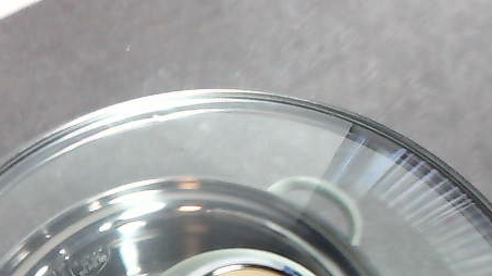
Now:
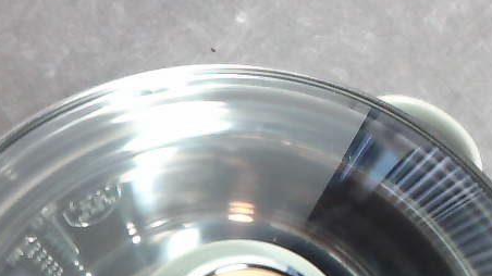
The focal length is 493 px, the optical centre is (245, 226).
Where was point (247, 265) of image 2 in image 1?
moved
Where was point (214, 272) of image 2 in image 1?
moved
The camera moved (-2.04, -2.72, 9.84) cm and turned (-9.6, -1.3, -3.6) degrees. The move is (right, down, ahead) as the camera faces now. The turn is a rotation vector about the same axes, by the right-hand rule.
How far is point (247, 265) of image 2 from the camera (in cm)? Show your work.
Match in image 1: it moved, so can't triangulate
Depth by eye ≈ 11.4 cm
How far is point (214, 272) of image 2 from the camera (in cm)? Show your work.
Match in image 1: it moved, so can't triangulate
Depth by eye ≈ 11.4 cm
